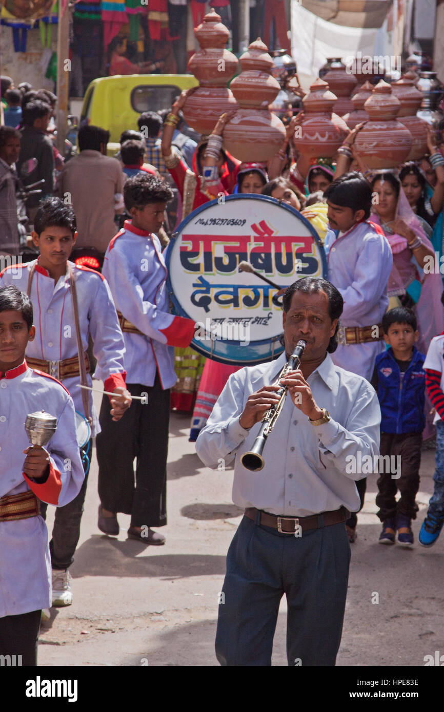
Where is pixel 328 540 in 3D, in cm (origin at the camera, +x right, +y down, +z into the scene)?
(31, 54, 561)

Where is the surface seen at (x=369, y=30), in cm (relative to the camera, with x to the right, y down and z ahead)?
(228, -502, 2981)

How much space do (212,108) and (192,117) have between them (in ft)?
0.59

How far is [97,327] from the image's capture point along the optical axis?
330 inches

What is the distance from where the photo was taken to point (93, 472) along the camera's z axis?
42.0 ft

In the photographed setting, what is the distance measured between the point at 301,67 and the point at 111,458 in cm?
1885

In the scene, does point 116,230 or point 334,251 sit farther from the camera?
point 116,230

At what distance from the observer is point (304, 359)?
5.72 meters

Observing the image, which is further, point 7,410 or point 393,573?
point 393,573

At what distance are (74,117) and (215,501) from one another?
23.1 m

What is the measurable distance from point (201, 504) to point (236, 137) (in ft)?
7.75

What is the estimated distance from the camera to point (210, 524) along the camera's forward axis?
36.1 ft

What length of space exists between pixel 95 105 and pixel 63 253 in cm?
1945

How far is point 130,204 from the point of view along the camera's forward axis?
10.0 m

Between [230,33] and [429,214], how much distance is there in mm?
32131

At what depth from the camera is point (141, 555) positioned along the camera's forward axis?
10.1 metres

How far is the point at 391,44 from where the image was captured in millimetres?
29058

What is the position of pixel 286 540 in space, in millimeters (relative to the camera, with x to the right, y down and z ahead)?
(186, 533, 5568)

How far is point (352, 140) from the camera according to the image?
13152 mm

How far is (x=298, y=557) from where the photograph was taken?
5.53 meters

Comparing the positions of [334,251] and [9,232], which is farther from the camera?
[9,232]
